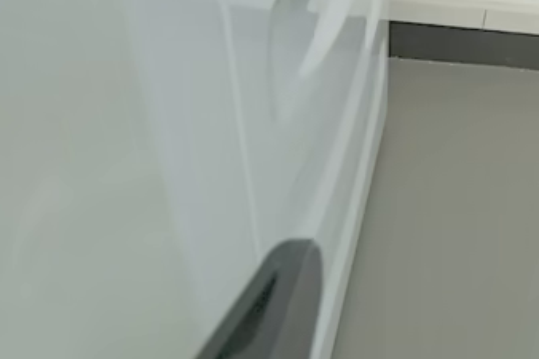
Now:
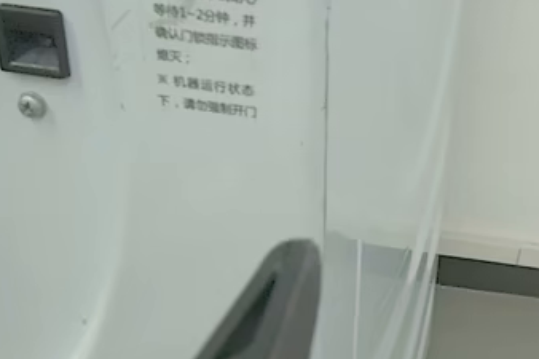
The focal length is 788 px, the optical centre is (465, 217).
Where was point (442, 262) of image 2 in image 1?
[394, 30]
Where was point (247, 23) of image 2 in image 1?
out of view
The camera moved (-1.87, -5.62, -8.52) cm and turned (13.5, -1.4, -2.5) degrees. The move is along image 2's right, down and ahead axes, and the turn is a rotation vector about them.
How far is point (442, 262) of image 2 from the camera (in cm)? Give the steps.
Same point in image 1: (394, 30)
Lens distortion: small
Corrected for the turn = (394, 30) rotated by (-13.5, 1.4, 2.5) degrees = (419, 217)
Shift in y = 217 - 262 = -45 px
Pixels from centre = 217 - 217 = 0 px
Depth = (focal length × move down - pixels from centre × move ahead) / shift = (788 × (-5.62) - 0 × (-8.52)) / (-45) = (-4428.56 - 0) / (-45) = -4428.56 / (-45) = 98.4 cm
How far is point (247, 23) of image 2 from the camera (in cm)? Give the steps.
Same point in image 1: out of view, so can't triangulate
Depth ≈ 22.0 cm
